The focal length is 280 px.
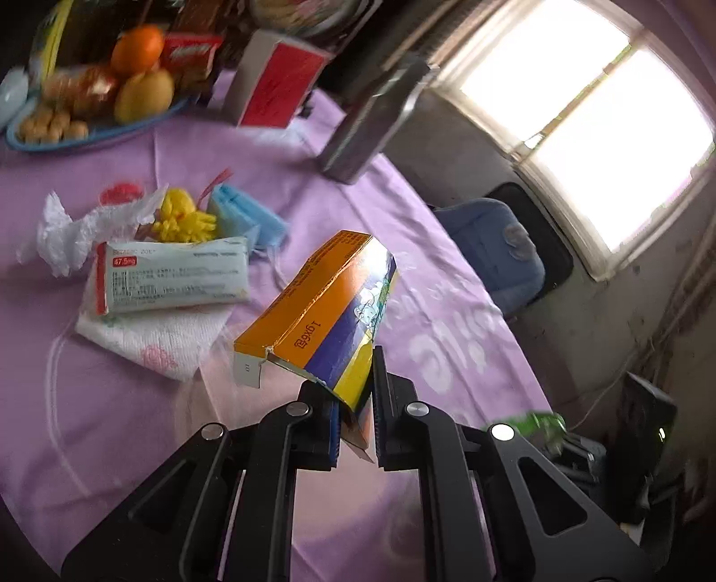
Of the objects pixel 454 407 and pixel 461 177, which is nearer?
pixel 454 407

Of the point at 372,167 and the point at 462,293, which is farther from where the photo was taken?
the point at 372,167

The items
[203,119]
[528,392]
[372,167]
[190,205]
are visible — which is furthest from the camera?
[372,167]

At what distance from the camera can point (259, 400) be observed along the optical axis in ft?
0.52

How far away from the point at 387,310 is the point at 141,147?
0.33m

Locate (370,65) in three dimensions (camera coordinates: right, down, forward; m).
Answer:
(0.070, -1.284, 1.220)

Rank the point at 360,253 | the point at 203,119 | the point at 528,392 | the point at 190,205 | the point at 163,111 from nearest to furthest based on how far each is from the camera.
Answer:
the point at 360,253, the point at 190,205, the point at 163,111, the point at 203,119, the point at 528,392

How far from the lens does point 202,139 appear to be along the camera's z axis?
26.4 centimetres

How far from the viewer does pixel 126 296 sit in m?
0.12

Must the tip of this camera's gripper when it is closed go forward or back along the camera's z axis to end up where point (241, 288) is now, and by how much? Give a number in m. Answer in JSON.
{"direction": "forward", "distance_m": 0.045}

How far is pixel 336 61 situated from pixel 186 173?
1.56 meters

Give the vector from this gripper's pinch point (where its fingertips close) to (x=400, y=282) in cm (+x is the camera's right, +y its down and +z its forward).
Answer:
(4.7, -3.9, 18.0)

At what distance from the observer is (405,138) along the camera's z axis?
123.2 centimetres

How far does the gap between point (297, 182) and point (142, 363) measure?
0.26 meters

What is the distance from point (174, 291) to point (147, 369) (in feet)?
0.17

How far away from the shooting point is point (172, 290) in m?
0.14

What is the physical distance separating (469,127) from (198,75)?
110.0cm

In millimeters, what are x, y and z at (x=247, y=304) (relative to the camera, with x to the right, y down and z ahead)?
(-83, 13, 193)

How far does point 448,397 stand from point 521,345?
981 mm

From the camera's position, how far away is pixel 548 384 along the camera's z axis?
2.997 feet

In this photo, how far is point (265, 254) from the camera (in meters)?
0.23

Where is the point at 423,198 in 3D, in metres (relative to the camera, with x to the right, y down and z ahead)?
(0.307, -0.417, 1.237)

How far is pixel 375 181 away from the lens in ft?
1.40

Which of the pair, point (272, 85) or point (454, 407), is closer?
point (454, 407)

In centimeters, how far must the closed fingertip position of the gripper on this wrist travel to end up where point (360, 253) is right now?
5.2

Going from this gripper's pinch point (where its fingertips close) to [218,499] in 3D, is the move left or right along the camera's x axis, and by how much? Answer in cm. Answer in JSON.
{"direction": "left", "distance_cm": 3.5}

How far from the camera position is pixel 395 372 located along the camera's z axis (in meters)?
0.23
